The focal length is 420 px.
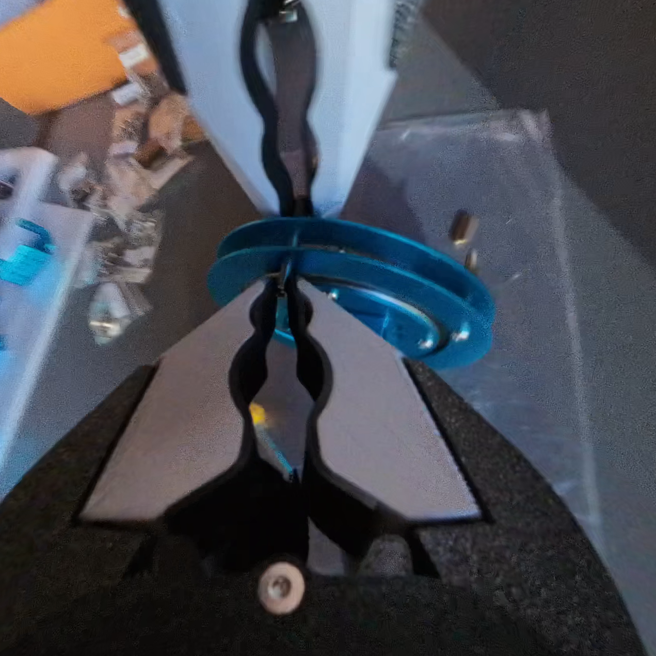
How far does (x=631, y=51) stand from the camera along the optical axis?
229 mm

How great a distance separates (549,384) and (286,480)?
14.4cm

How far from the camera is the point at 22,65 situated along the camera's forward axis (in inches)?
14.50

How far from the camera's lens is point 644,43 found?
228mm

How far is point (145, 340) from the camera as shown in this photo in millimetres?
301

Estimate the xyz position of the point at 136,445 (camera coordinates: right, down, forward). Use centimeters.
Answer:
(-3.5, 2.1, 7.2)

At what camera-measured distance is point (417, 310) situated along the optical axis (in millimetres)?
147

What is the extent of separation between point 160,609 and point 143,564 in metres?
0.011

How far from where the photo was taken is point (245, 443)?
0.074 m

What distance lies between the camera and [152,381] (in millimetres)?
86

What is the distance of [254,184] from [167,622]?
122mm

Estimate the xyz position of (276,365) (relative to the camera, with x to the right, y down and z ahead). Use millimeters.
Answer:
(-33, 23, 258)

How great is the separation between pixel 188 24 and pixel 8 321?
0.372 metres

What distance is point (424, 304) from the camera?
0.142 metres

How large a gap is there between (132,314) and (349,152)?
9.66 inches

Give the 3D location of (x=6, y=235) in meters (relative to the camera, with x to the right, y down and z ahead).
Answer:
(-0.307, -0.088, 0.366)

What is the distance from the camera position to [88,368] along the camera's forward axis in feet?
1.038

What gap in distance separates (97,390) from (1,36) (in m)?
0.329
